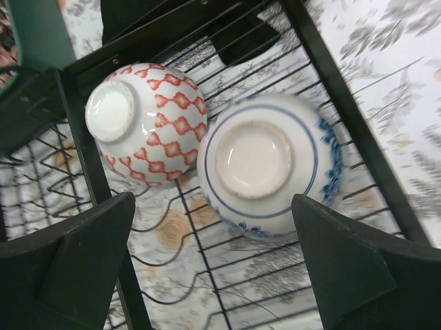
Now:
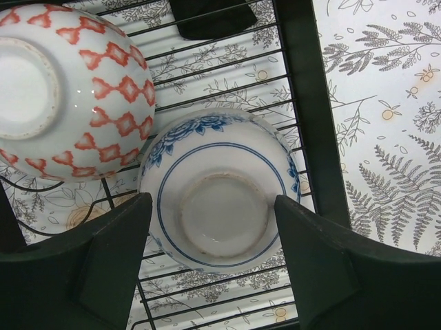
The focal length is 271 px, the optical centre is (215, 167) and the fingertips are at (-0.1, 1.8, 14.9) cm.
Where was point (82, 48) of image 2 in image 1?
[148, 79]
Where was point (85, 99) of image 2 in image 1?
[150, 108]
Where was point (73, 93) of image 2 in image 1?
[143, 105]
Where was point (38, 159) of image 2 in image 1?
[126, 157]
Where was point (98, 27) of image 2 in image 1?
[160, 67]
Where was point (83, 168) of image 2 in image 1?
[155, 162]
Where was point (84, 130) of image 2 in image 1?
[151, 130]
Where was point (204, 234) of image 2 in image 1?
[237, 178]
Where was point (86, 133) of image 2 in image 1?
[153, 132]
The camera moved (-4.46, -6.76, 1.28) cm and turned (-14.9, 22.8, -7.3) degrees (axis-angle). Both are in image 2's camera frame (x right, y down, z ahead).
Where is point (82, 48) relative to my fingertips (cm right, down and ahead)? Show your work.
Match in image 1: (148, 79)
Lens distortion: small
With the camera's turn undone = (148, 79) rotated by (14.9, -22.8, 7.3) degrees = (13, -61)
Disparity in y = -61 - 48 = -109 px
Pixels from centre = -61 - 167 = -228 px
Depth = (focal length * move down - pixels from centre * move ahead) / disparity = (271 * (-6.76) - (-228) * 1.28) / (-109) = (-1831.96 - (-291.84)) / (-109) = -1540.12 / (-109) = 14.1 cm
Right of the camera = (x - centre x) * depth / focal length = (82 - 215) * 14.1 / 271 = -6.9 cm
Down from the camera = (y - centre y) * depth / focal length = (48 - 167) * 14.1 / 271 = -6.2 cm
From the fingertips = (right, down, depth) - fingertips = (-6.9, -6.2, 14.1) - (-0.1, 1.8, 14.9) = (-6.8, -8.0, -0.8) cm
Would closing now pinch that exact spot? no
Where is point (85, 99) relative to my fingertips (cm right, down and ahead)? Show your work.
Match in image 1: (150, 108)
Lens distortion: small
With the camera's turn undone = (150, 108) rotated by (14.9, -22.8, 7.3) degrees = (16, -15)
Disparity in y = -15 - 99 = -114 px
Pixels from centre = -15 - 167 = -182 px
Depth = (focal length * move down - pixels from centre * move ahead) / disparity = (271 * (-6.76) - (-182) * 1.28) / (-114) = (-1831.96 - (-232.96)) / (-114) = -1599 / (-114) = 14.0 cm
Right of the camera = (x - centre x) * depth / focal length = (85 - 215) * 14.0 / 271 = -6.7 cm
Down from the camera = (y - centre y) * depth / focal length = (99 - 167) * 14.0 / 271 = -3.5 cm
From the fingertips = (right, down, depth) - fingertips = (-6.7, -3.5, 14.0) - (-0.1, 1.8, 14.9) = (-6.6, -5.3, -0.9) cm
Would closing now pinch that exact spot? no
